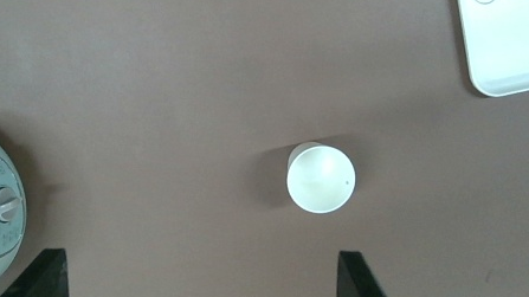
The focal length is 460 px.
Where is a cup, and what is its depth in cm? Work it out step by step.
Location: (320, 173)
Endpoints: (286, 177), (355, 177)
Span in pixels = 355 - 286 = 69 px
True span ≈ 7.7 cm
Distance = focal length · true span / span in pixels = 460 · 7.7 / 69 = 51.3 cm
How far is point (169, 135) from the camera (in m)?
0.601
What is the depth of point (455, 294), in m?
0.613
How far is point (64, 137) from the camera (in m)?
0.605
